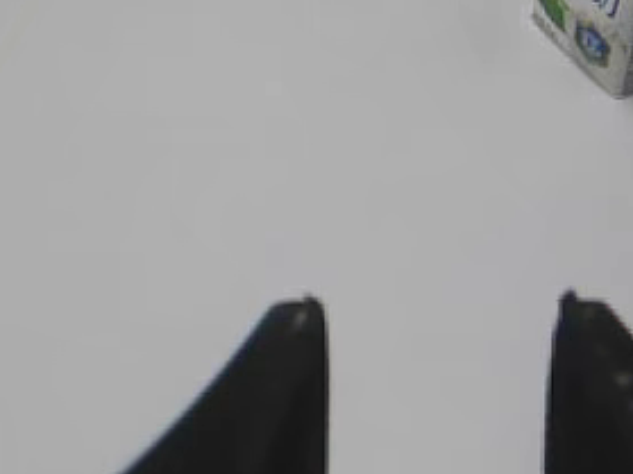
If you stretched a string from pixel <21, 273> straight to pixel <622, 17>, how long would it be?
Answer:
25.3 cm.
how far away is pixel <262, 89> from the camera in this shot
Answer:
48.7 cm.
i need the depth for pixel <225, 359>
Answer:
40.7 cm.
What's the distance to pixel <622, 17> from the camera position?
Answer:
43.4 cm.
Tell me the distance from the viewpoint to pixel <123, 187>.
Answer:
45.7 cm.
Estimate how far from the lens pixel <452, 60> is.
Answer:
49.3 cm.
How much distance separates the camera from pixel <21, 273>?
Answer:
43.3 cm.
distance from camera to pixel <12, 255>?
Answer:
43.9 cm.
